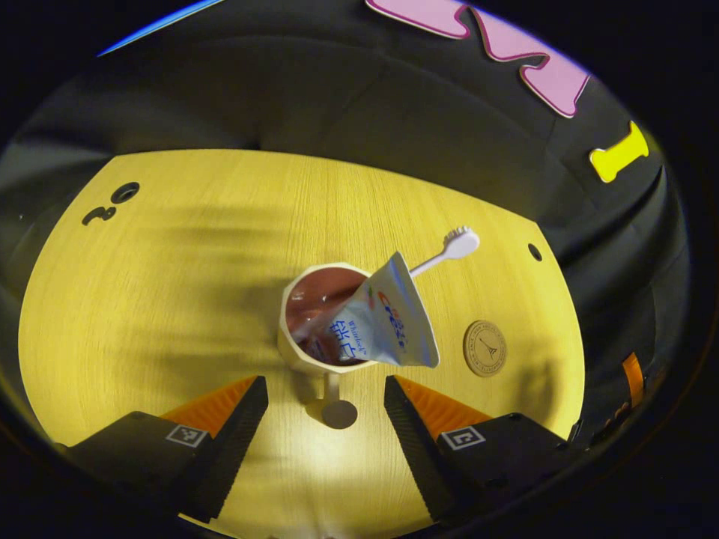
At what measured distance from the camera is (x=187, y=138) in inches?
9.77

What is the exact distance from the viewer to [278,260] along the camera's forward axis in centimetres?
25.2

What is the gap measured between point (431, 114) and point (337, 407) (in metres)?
0.380

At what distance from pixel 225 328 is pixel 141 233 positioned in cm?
17.8

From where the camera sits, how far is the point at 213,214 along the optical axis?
0.821 ft

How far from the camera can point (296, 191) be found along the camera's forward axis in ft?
1.041

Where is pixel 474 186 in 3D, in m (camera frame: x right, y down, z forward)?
(0.242, -0.193, 0.428)

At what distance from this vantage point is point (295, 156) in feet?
1.186

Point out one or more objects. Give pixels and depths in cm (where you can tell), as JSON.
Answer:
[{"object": "toothbrush", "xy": [450, 251], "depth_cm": 12.3}, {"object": "toothpaste", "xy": [386, 322]}, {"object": "cup", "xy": [300, 352], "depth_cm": 12.2}]

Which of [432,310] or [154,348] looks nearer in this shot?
[154,348]

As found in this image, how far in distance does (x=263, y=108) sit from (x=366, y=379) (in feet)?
1.277

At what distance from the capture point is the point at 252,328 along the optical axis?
201 millimetres

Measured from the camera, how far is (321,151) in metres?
0.340

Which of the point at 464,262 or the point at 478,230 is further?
the point at 478,230

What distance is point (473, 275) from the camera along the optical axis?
0.348 meters

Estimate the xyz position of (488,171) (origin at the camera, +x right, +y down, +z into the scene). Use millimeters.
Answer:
(251, -208, 373)

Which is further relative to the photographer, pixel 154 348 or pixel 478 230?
pixel 478 230

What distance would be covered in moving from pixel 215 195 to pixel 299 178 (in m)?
0.130
